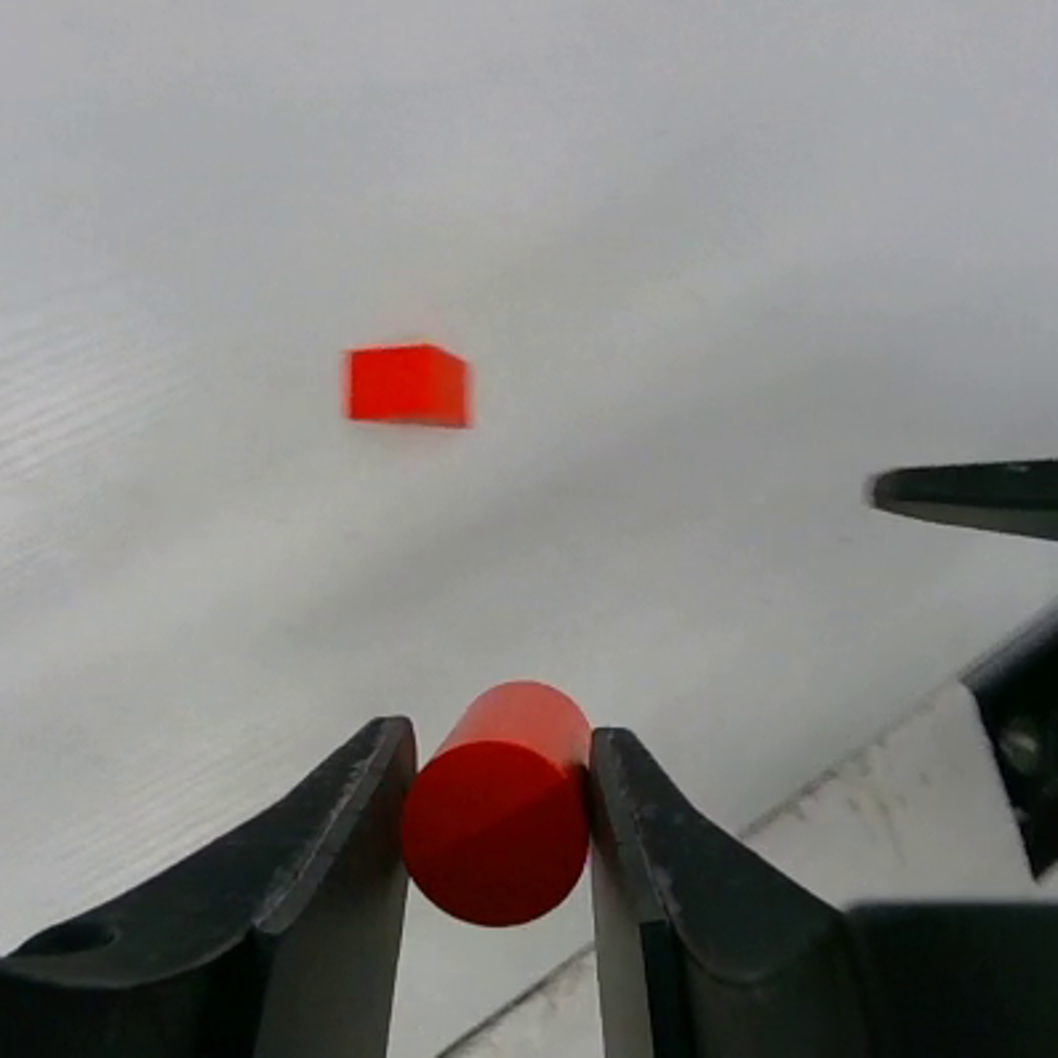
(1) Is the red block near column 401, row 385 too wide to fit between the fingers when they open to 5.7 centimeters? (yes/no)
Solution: no
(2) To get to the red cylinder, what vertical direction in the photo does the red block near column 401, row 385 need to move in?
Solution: down
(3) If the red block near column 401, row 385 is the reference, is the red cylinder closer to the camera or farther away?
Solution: closer
